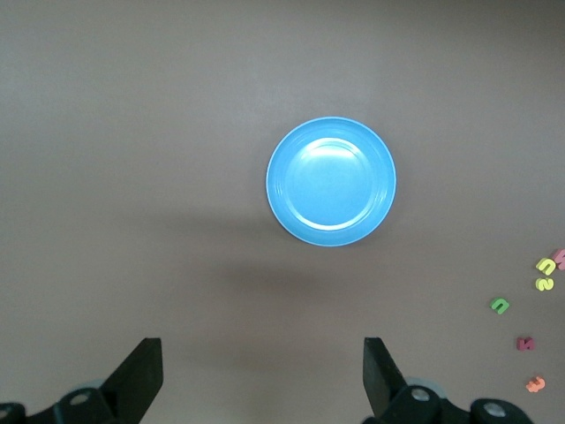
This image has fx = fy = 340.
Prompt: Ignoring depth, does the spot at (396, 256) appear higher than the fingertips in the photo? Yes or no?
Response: yes

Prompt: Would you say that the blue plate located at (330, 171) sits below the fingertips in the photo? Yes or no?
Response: no

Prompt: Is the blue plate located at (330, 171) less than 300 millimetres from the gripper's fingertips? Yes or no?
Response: no

